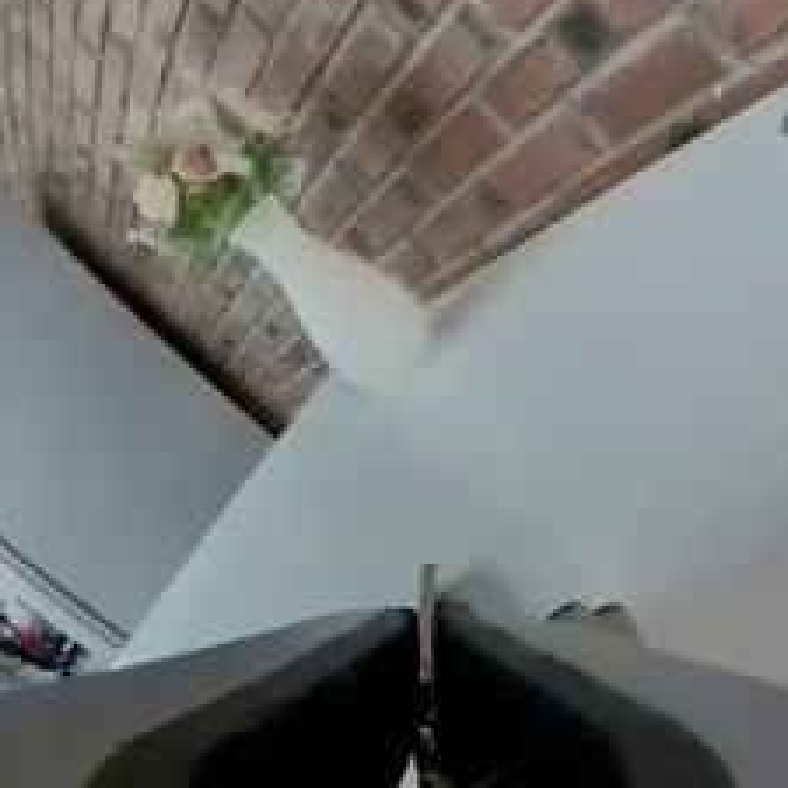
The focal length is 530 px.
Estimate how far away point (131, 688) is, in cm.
6.3
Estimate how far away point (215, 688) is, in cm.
6.6
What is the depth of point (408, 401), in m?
0.465
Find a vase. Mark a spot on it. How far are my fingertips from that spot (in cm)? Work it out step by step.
Where the fingertips would meet: at (387, 591), depth ≈ 10.7 cm
Vase: at (362, 316), depth ≈ 48.2 cm
Forward = object depth − fingertip depth = 48.2 − 10.7 = 37.5 cm
Right of the fingertips ≈ -4.6 cm
Down from the fingertips ≈ -7.8 cm
Straight-line distance = √(forward² + right² + down²) = √(37.5² + (-4.6)² + (-7.8)²) = 38.6 cm
